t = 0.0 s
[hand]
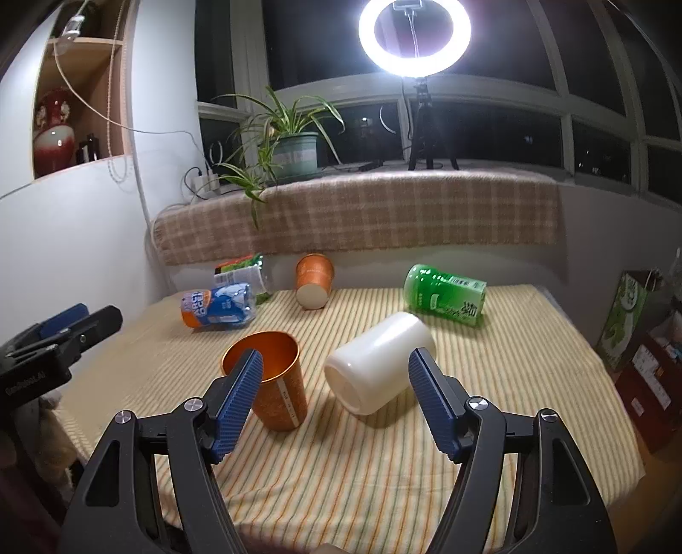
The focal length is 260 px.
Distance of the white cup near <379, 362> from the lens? 21.8 centimetres
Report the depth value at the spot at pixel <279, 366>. 24.5 centimetres
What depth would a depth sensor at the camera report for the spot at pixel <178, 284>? 62.0 centimetres
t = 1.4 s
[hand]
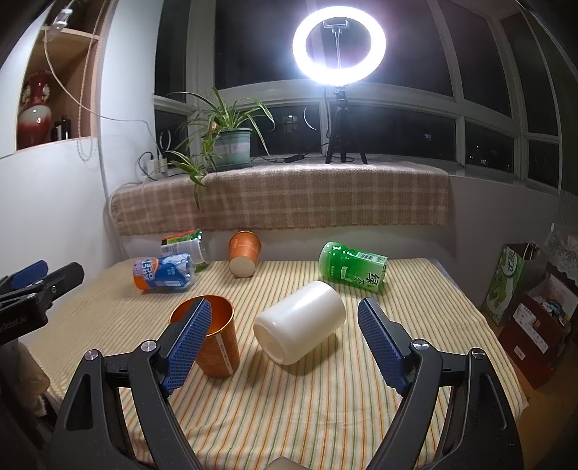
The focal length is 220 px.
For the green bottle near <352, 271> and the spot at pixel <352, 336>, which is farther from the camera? the green bottle near <352, 271>
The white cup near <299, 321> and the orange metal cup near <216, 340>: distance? 8.8 centimetres
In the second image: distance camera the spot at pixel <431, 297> 31.5 centimetres
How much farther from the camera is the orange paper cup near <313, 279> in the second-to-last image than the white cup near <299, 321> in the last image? 18.7 centimetres
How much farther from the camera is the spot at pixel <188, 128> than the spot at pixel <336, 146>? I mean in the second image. 52.2 centimetres
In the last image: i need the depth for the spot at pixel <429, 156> 106.3 centimetres
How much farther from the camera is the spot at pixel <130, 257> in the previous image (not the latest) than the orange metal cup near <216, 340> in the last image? 31.5 centimetres
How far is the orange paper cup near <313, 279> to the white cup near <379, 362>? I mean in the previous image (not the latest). 22.1 centimetres
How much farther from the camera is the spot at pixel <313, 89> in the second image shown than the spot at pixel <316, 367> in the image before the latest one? 66.8 centimetres
